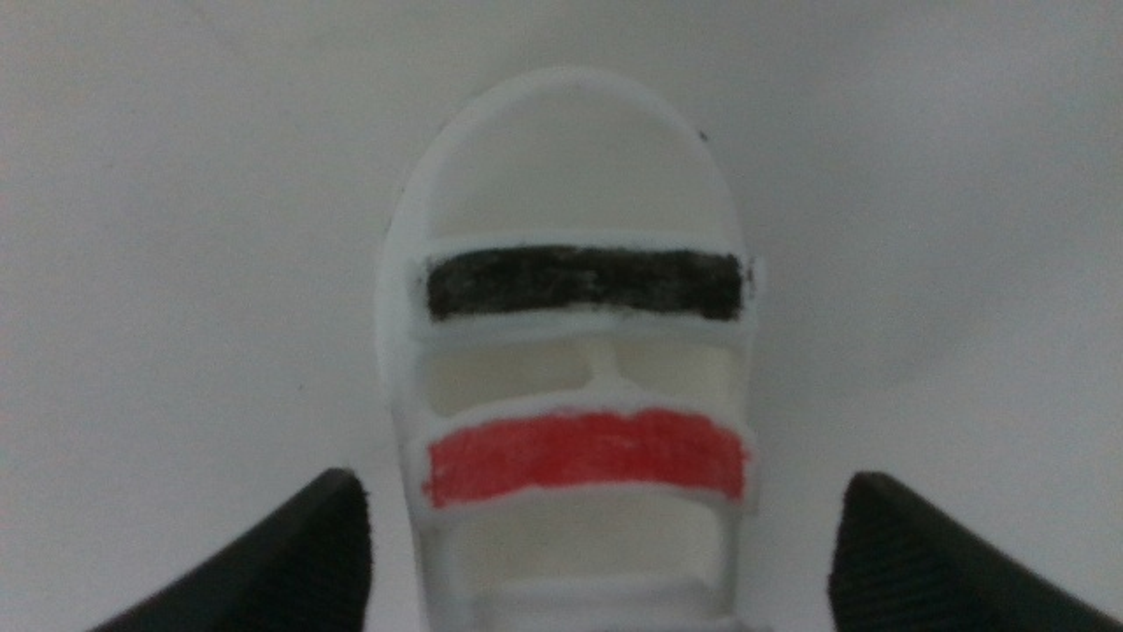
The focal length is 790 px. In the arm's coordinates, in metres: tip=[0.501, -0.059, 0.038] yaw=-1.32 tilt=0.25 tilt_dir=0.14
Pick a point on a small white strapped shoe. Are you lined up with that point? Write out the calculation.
Small white strapped shoe: at (571, 351)
Where the gripper would land: (606, 525)
Offset right in the image ≈ -0.005 m
Offset up in the image ≈ 0.028 m
Image right, in the arm's axes = (cos(yaw), sin(yaw)) = (cos(-1.32), sin(-1.32)) = (0.248, -0.969)
Image up, in the arm's axes = (-sin(yaw), cos(yaw)) = (0.969, 0.248)
Move = offset right × image right + offset up × image up = -0.005 × (0.248, -0.969) + 0.028 × (0.969, 0.248) = (0.026, 0.012) m
New position = tip + move = (0.501, -0.059) + (0.026, 0.012) = (0.527, -0.047) m
Distance to move = √(0.026² + 0.012²) = 0.029 m
Lined up (within 0.02 m)? 0.029 ≥ 0.02, so no
